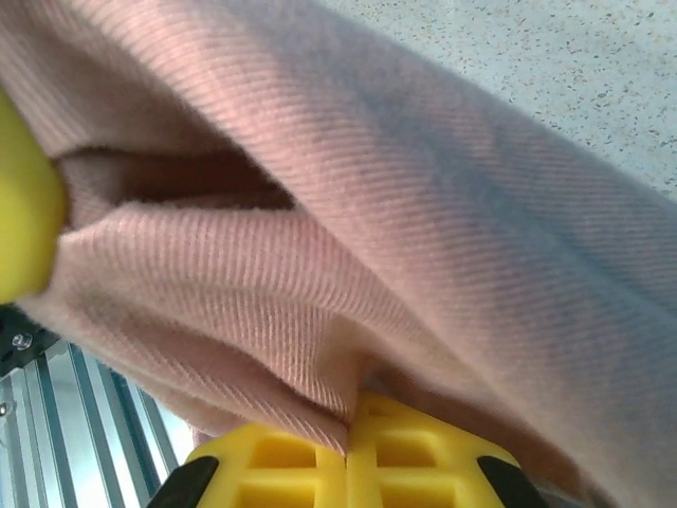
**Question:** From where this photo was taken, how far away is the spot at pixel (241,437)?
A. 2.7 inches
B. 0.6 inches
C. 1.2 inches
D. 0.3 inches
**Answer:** A

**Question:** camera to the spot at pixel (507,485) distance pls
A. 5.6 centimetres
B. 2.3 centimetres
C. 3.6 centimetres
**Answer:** A

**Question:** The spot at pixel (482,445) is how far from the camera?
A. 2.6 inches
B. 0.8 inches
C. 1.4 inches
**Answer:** A

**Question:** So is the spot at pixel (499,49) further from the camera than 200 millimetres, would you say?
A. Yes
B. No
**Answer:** A

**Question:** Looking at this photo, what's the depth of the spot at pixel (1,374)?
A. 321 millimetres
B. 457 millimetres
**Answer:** A

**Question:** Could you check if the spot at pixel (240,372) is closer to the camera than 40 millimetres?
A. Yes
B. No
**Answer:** B

